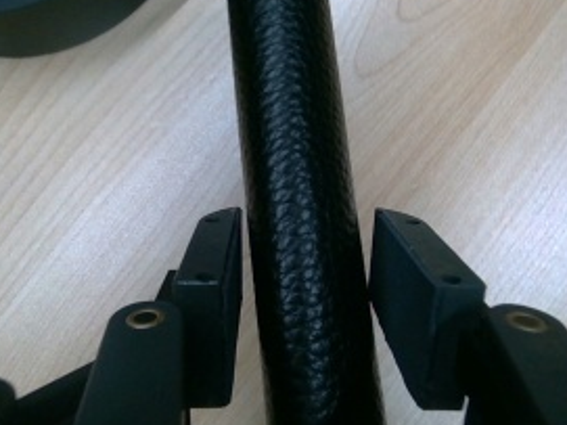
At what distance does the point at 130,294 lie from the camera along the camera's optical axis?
0.173 meters

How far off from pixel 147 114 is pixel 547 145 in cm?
15.6

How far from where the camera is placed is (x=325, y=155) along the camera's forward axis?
0.303ft

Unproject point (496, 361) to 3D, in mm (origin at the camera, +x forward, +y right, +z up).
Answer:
(66, 31, -21)

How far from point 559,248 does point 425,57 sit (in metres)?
0.087

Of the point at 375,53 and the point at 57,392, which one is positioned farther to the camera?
the point at 375,53

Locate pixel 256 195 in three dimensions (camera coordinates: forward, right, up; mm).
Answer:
(93, -6, 3)

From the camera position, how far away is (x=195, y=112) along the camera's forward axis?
0.185 metres

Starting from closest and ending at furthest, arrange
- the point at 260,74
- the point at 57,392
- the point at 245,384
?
the point at 57,392 < the point at 260,74 < the point at 245,384

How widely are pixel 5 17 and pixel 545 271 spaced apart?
0.722 ft

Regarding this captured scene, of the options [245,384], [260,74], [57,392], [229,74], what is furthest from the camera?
[229,74]

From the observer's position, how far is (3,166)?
0.186 metres

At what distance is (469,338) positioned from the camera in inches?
2.96

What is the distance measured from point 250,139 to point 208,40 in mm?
114

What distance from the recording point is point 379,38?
0.186 metres

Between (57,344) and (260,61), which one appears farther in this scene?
(57,344)

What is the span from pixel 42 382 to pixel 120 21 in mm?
151

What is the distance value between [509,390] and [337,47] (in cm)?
15.5

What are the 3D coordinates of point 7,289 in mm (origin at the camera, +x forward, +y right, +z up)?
(176, -111, -31)

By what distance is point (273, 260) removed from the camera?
8.9cm

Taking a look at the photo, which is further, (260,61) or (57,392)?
(260,61)

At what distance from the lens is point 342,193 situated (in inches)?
3.66

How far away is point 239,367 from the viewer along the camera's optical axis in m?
0.166
